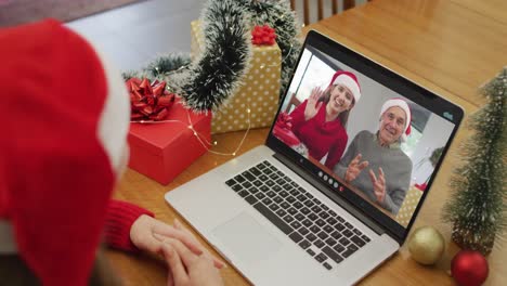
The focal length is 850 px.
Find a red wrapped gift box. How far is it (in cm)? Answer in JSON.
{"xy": [168, 143], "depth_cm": 165.4}
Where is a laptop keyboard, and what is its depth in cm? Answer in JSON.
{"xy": [298, 213], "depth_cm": 162.4}
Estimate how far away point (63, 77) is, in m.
1.124
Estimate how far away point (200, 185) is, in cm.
168.5
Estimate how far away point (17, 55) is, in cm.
112.6
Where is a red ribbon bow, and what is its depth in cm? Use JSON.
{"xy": [148, 100], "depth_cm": 169.7}
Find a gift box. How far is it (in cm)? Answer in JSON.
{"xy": [249, 89], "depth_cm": 178.9}
